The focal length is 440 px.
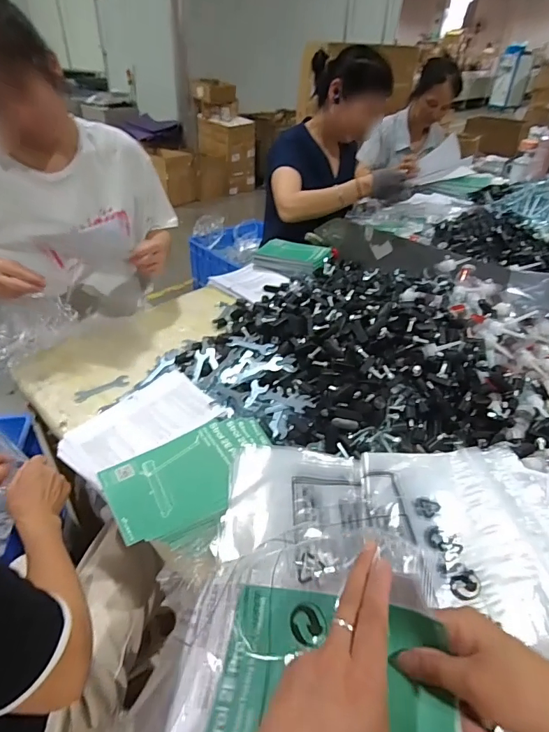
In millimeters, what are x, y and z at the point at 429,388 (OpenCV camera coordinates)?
(247, 36, 691)

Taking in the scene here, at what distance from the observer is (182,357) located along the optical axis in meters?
0.83

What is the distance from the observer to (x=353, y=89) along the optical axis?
128.3 centimetres

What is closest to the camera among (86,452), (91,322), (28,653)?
(28,653)

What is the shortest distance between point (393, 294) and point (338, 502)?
1.520 feet

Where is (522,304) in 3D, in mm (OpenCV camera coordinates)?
(485, -121, 850)

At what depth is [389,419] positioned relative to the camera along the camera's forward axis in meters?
0.67

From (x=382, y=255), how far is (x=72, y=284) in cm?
75.3

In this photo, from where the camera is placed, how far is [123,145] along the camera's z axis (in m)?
1.03

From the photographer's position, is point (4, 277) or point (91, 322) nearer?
point (4, 277)

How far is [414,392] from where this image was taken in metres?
0.70

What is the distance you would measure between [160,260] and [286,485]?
2.161ft

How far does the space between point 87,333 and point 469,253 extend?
86.0cm

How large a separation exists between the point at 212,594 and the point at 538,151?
2.12m

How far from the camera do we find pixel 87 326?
95.9 centimetres

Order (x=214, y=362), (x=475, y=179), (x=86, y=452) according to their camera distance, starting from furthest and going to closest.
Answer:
(x=475, y=179)
(x=214, y=362)
(x=86, y=452)

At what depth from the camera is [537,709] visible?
26.0cm

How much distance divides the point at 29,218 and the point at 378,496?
2.875ft

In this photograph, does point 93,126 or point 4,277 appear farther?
point 93,126

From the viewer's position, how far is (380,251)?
1.09 m

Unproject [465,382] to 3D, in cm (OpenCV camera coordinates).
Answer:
(30.7, 2.6, 70.1)

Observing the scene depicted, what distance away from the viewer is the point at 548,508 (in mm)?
503
